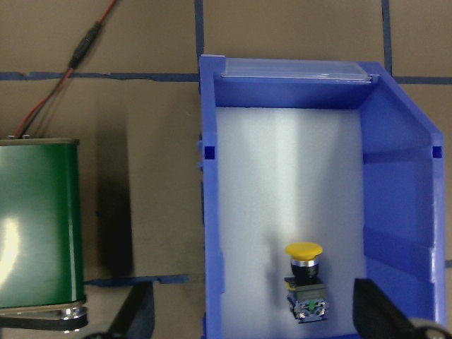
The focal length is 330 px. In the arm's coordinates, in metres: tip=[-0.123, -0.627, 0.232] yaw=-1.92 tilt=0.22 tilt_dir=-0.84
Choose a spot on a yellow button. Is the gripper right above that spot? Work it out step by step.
Yellow button: pixel (300, 251)
Going straight down, the gripper lands at: (219, 238)
Offset right in the picture ≈ 0.082 m
Offset up in the picture ≈ -0.013 m
Picture right, in the arm's axes = (cos(yaw), sin(yaw)) = (cos(-1.92), sin(-1.92)) = (-0.342, -0.940)
Picture up, in the arm's axes = (-sin(yaw), cos(yaw)) = (0.940, -0.342)
Move = offset right * picture right + offset up * picture up = 0.082 * (-0.342, -0.940) + (-0.013) * (0.940, -0.342) = (-0.040, -0.073) m
Goal = tip + move = (-0.123, -0.627) + (-0.040, -0.073) = (-0.163, -0.700) m
Distance to move = sqrt((-0.040)^2 + (-0.073)^2) = 0.083 m
Lined up (within 0.02 m)? 0.083 >= 0.02, so no
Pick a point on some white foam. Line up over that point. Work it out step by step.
White foam: pixel (291, 162)
Going straight down, the gripper lands at: (219, 238)
Offset right in the picture ≈ 0.082 m
Offset up in the picture ≈ 0.082 m
Picture right, in the arm's axes = (cos(yaw), sin(yaw)) = (cos(-1.92), sin(-1.92)) = (-0.342, -0.940)
Picture up, in the arm's axes = (-sin(yaw), cos(yaw)) = (0.940, -0.342)
Move = offset right * picture right + offset up * picture up = 0.082 * (-0.342, -0.940) + 0.082 * (0.940, -0.342) = (0.049, -0.105) m
Goal = tip + move = (-0.123, -0.627) + (0.049, -0.105) = (-0.074, -0.732) m
Distance to move = sqrt(0.049^2 + (-0.105)^2) = 0.116 m
Lined up before moving (within 0.02 m)? 0.116 >= 0.02, so no
